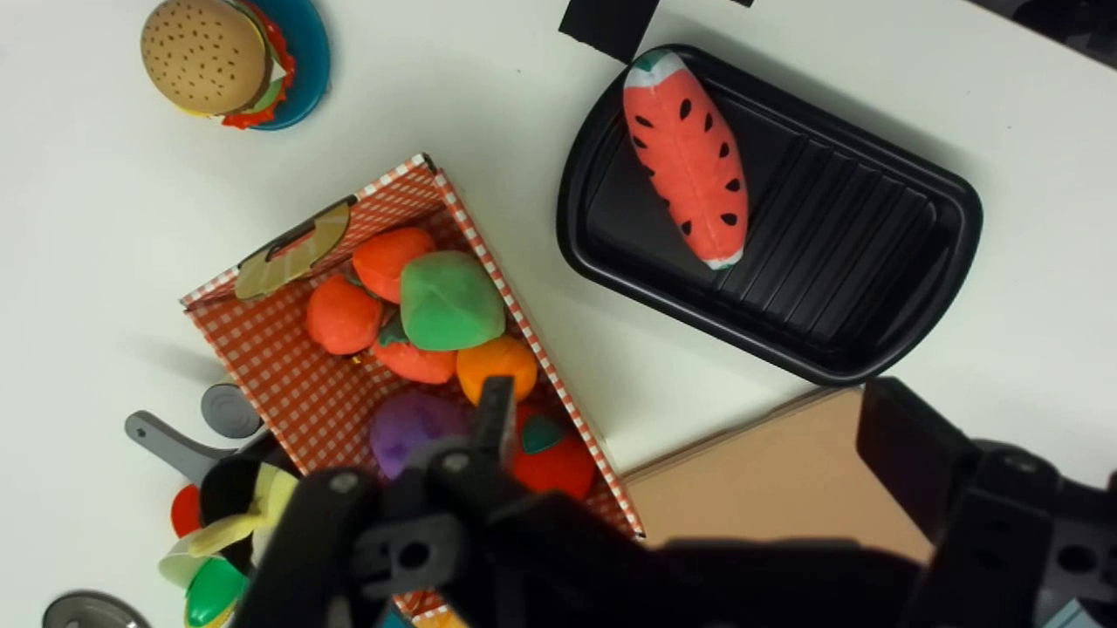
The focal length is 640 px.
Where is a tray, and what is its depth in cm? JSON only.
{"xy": [838, 235], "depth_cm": 42.0}
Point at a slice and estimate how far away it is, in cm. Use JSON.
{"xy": [689, 165], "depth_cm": 36.5}
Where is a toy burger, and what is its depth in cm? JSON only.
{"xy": [209, 57], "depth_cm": 36.1}
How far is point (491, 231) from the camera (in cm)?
44.5
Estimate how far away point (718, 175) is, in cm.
37.2
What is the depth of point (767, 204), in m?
0.42
